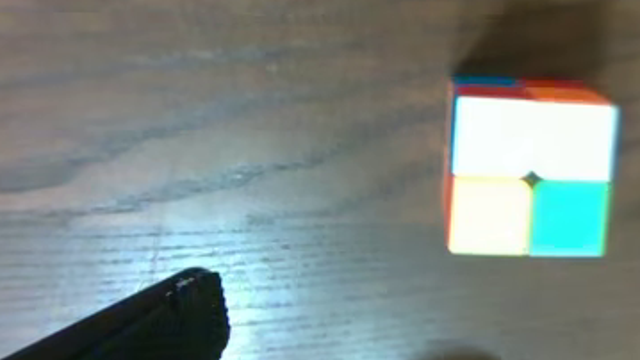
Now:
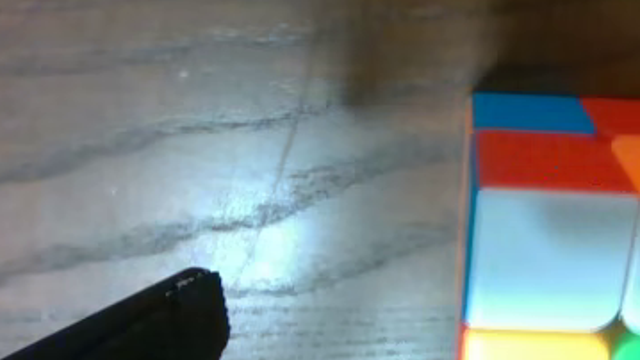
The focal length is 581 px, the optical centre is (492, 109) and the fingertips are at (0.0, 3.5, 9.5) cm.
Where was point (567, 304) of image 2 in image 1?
[507, 161]
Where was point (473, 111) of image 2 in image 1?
[448, 83]
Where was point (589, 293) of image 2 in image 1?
[518, 155]
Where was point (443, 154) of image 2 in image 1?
[427, 117]
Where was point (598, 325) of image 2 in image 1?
[522, 174]
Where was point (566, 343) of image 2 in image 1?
[507, 183]
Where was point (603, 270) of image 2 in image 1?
[523, 142]
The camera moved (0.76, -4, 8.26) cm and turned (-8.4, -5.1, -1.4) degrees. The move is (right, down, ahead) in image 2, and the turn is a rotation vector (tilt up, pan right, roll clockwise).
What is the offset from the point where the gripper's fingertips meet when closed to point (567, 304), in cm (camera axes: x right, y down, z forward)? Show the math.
In image 1: (507, 161)
Lens distortion: small
Without the rotation = (507, 161) rotated by (8.4, 5.1, 1.4) degrees = (559, 77)
Parallax in y = 77 − 304 = -227 px
Pixels from centre = 77 − 109 = -32 px
Depth = (focal length × move down − pixels from centre × move ahead) ÷ parallax = (581 × (-4) − (-32) × 8.26) ÷ (-227) = (-2324 − (-264.32)) ÷ (-227) = -2059.68 ÷ (-227) = 9.1 cm
Right of the camera = (x − centre x) × depth ÷ focal length = (567 − 492) × 9.1 ÷ 581 = 1.2 cm
Down from the camera = (y − centre y) × depth ÷ focal length = (304 − 109) × 9.1 ÷ 581 = 3.1 cm
From the fingertips = (right, down, depth) − fingertips = (1.2, 3.1, 9.1) − (0.0, 3.5, 9.5) = (1.2, -0.4, -0.4) cm
Between the fingers? yes
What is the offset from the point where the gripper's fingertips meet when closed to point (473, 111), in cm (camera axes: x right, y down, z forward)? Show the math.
In image 1: (448, 83)
Lens distortion: small
Without the rotation = (448, 83) rotated by (8.4, 5.1, 1.4) degrees = (501, -4)
Parallax in y = -4 − 111 = -115 px
Pixels from centre = -4 − 109 = -113 px
Depth = (focal length × move down − pixels from centre × move ahead) ÷ parallax = (581 × (-4) − (-113) × 8.26) ÷ (-115) = (-2324 − (-933.38)) ÷ (-115) = -1390.62 ÷ (-115) = 12.1 cm
Right of the camera = (x − centre x) × depth ÷ focal length = (473 − 492) × 12.1 ÷ 581 = -0.4 cm
Down from the camera = (y − centre y) × depth ÷ focal length = (111 − 109) × 12.1 ÷ 581 = 0.0 cm
From the fingertips = (right, down, depth) − fingertips = (-0.4, 0.0, 12.1) − (0.0, 3.5, 9.5) = (-0.4, -3.5, 2.6) cm
Between the fingers? no
